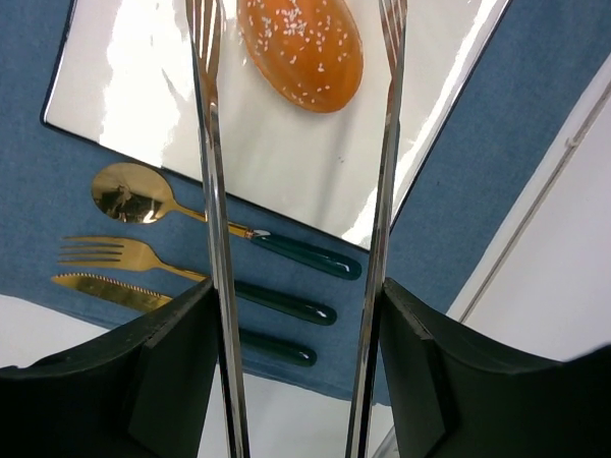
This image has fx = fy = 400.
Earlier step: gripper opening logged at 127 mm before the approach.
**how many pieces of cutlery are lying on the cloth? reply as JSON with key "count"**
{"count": 3}

**Would you say the spot at [364, 135] or the bread at [299, 47] is farther from the camera?**
The spot at [364, 135]

**Depth of the white plate at [139, 82] from the viewer?**
22.6 cm

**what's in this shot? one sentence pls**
A two-fingered gripper is over a white plate with a seeded bun on it, next to gold and green cutlery on a blue cloth.

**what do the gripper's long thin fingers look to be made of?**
shiny metal

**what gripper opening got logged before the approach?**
127 mm

**Estimate how far the white plate at [139, 82] lies from the spot at [268, 114] in the physical scene.**
7.4 cm

**How far into the scene is the spot at [171, 76], counting from the camera?**
22.7 cm

